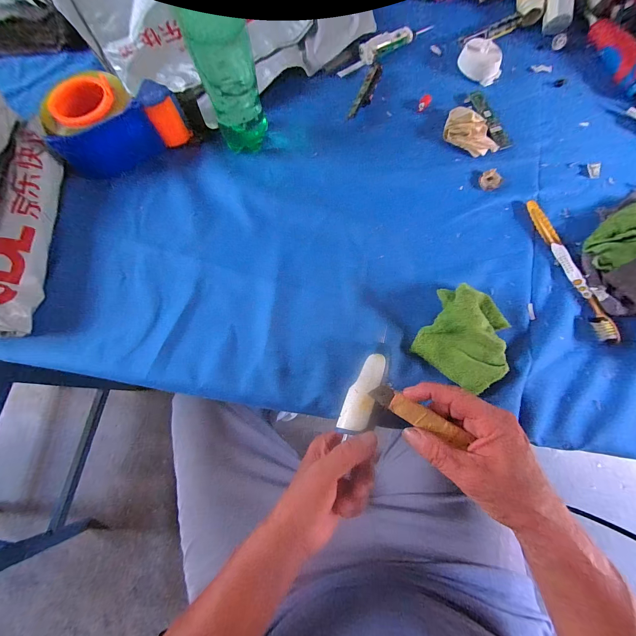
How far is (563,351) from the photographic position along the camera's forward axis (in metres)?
0.313

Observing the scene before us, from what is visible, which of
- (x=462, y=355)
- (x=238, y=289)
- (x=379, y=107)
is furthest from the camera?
(x=379, y=107)

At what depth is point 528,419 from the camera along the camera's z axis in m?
0.304

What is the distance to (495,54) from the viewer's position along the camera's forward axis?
398 millimetres

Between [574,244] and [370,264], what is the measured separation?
24.4 centimetres

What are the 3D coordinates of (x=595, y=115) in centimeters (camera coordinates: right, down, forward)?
(38.0, -27.7, 40.0)

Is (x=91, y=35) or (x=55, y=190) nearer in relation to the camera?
(x=55, y=190)

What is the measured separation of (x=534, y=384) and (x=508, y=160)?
280 millimetres

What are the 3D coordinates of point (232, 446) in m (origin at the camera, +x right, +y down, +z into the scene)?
(-0.122, 0.183, 0.416)

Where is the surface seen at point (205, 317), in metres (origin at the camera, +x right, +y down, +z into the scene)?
(-0.132, 0.000, 0.342)

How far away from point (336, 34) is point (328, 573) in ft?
2.312

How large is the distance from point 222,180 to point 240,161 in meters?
0.037

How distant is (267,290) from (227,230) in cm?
9.6

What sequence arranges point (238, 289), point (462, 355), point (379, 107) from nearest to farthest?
point (462, 355)
point (238, 289)
point (379, 107)

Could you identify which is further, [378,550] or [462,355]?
[378,550]

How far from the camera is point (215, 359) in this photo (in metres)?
0.327

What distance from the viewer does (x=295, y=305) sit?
0.339 m

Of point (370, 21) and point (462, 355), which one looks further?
point (370, 21)

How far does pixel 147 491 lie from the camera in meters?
0.892

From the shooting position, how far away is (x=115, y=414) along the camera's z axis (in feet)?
2.978

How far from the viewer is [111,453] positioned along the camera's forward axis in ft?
2.939

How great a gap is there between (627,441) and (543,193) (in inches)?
11.58

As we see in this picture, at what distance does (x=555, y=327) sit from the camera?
12.67 inches
